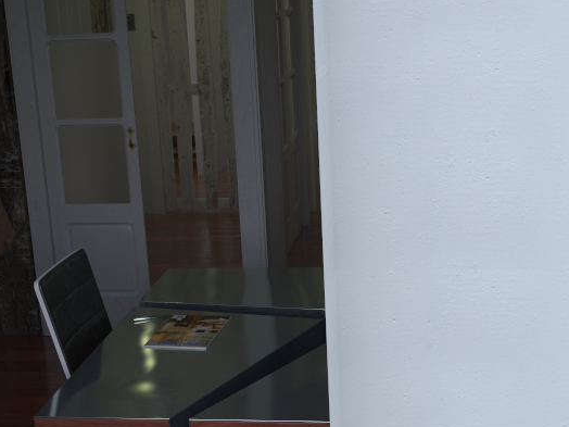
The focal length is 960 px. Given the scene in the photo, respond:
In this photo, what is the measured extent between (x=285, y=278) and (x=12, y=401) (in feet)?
4.96

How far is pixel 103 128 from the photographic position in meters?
5.00

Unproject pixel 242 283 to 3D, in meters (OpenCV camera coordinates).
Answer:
(-0.17, 0.28, 3.88)

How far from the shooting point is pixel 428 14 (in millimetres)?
1811

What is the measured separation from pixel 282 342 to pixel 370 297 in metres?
1.29

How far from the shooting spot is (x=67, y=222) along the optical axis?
5139 millimetres

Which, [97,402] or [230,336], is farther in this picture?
[230,336]

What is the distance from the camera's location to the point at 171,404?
2.78m

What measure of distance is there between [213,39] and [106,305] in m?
4.91

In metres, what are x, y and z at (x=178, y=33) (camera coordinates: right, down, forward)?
(-0.84, -1.44, 7.70)

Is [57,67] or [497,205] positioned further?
[57,67]

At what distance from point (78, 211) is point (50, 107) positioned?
56 cm

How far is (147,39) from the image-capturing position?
7.70m

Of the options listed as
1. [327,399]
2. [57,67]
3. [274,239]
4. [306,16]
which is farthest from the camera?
[306,16]

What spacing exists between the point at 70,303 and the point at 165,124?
469 cm

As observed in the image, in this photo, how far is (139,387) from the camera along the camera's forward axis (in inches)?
115

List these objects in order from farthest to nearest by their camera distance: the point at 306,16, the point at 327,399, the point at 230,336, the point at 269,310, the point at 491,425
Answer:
1. the point at 306,16
2. the point at 269,310
3. the point at 230,336
4. the point at 327,399
5. the point at 491,425

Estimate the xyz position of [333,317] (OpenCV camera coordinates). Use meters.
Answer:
(0.10, 0.21, 1.90)

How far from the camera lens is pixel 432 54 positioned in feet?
5.99

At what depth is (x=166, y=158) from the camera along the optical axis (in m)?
7.96

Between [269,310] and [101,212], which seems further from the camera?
[101,212]

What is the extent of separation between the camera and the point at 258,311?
359 centimetres

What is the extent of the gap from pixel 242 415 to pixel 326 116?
3.82 feet
